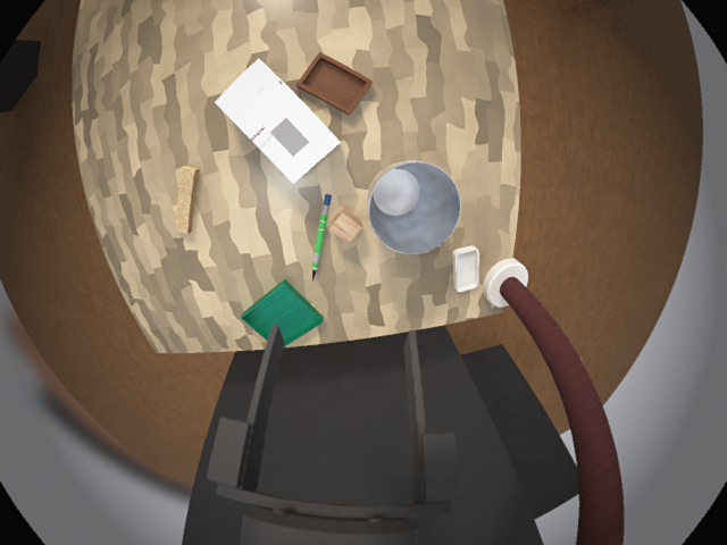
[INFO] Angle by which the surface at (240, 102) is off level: 0 deg
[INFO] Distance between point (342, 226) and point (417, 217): 10.0 cm
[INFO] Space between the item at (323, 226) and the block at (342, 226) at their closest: 0.5 cm
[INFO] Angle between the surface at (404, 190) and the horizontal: 0 deg
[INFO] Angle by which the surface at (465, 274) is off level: 0 deg
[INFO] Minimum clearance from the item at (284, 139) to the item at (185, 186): 9.1 cm
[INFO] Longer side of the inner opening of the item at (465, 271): 6.7 cm
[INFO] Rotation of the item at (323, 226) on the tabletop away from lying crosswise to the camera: 77 deg
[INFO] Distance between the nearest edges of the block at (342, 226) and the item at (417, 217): 1.9 cm
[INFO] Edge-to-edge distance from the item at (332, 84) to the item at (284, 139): 0.9 cm
